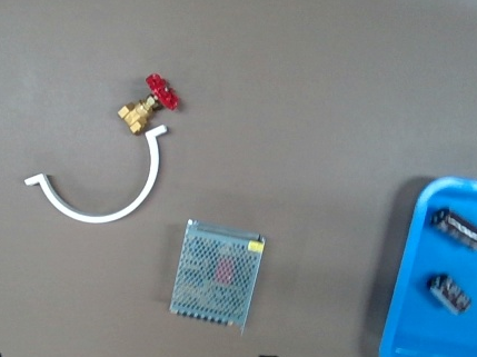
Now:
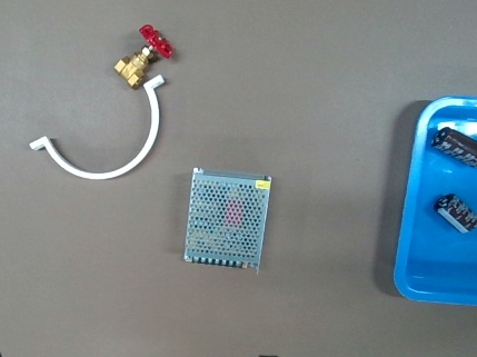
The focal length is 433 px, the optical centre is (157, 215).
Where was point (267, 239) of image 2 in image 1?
[255, 299]
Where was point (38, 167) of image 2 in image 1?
[31, 202]
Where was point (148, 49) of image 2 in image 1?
[153, 99]
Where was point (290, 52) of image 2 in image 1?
[296, 115]
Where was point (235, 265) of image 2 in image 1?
[220, 322]
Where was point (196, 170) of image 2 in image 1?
[190, 222]
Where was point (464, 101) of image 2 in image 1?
[465, 183]
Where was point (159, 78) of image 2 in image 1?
[162, 128]
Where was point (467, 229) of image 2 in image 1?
[458, 310]
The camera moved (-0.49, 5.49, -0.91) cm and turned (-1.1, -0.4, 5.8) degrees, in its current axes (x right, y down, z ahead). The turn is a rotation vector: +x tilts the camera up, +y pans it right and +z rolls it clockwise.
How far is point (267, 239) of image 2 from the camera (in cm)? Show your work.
Match in image 1: (255, 299)
Lens distortion: small
Without the rotation = (255, 299) rotated by (1.1, 0.4, -5.8) degrees = (265, 280)
Parallax in y = 280 - 239 = 41 px
Pixels from centre = 280 - 215 = 65 px
Depth = (focal length * move down - pixels from centre * move ahead) / parallax = (433 * 5.49 - 65 * (-0.91)) / 41 = (2377.17 - (-59.15)) / 41 = 2436.32 / 41 = 59.4 cm
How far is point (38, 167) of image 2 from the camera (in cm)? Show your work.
Match in image 1: (31, 202)
Lens distortion: small
Without the rotation = (31, 202) rotated by (1.1, 0.4, -5.8) degrees = (33, 206)
Parallax in y = 206 - 167 = 39 px
Pixels from centre = 206 - 215 = -9 px
Depth = (focal length * move down - pixels from centre * move ahead) / parallax = (433 * 5.49 - (-9) * (-0.91)) / 39 = (2377.17 - 8.19) / 39 = 2368.98 / 39 = 60.7 cm
